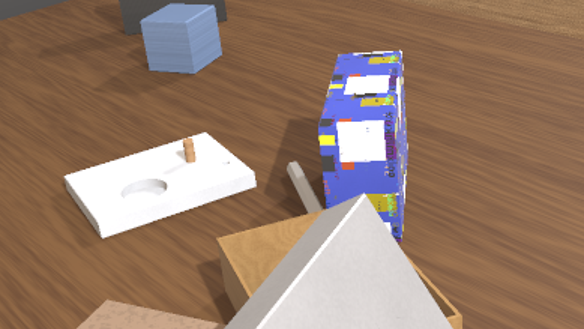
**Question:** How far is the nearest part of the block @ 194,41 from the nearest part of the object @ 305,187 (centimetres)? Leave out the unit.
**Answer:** 20.3

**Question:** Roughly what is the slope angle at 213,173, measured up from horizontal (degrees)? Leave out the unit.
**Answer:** 0

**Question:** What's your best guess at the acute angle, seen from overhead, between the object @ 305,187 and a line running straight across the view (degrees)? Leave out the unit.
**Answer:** 78

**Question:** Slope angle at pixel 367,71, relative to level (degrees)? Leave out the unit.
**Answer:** 0

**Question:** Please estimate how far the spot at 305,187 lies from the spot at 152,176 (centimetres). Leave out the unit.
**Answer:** 9.5

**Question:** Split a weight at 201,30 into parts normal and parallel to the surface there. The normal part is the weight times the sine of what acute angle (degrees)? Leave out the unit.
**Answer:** 0

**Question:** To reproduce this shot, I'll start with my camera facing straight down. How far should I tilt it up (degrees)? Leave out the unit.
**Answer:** 64

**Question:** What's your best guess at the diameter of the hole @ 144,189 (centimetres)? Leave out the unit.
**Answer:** 2.7

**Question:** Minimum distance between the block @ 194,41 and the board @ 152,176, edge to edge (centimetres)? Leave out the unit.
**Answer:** 13.8

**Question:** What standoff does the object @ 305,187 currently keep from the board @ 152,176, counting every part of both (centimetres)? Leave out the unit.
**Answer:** 2.0

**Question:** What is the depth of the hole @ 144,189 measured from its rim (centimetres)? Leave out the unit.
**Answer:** 0.5

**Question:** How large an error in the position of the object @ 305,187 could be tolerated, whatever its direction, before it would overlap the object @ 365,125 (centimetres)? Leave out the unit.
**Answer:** 0.3

